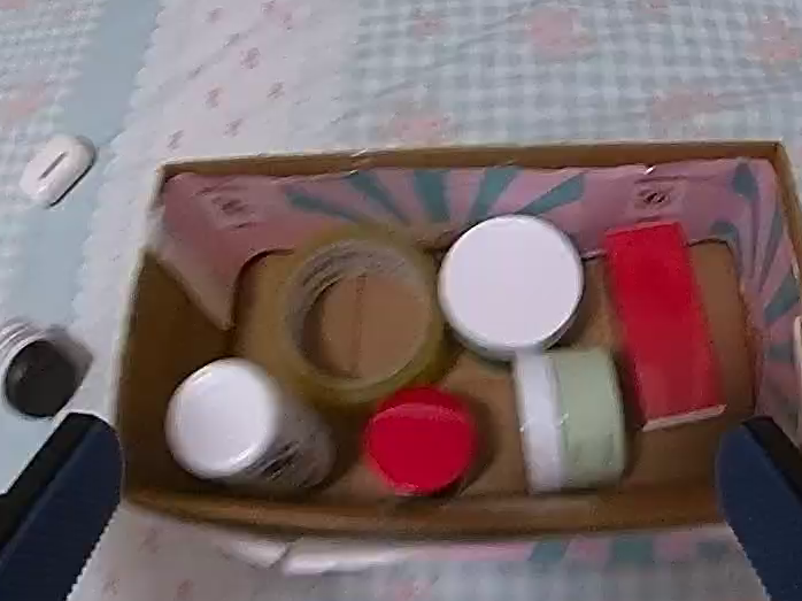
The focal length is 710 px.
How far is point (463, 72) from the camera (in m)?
0.457
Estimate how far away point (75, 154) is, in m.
0.475
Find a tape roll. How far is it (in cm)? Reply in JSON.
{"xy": [352, 320], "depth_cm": 38.9}
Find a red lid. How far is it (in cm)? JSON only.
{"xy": [421, 440], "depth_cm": 31.4}
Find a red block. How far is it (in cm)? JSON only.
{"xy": [662, 325], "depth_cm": 31.8}
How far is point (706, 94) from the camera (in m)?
0.418
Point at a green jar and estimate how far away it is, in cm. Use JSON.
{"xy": [581, 417], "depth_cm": 28.5}
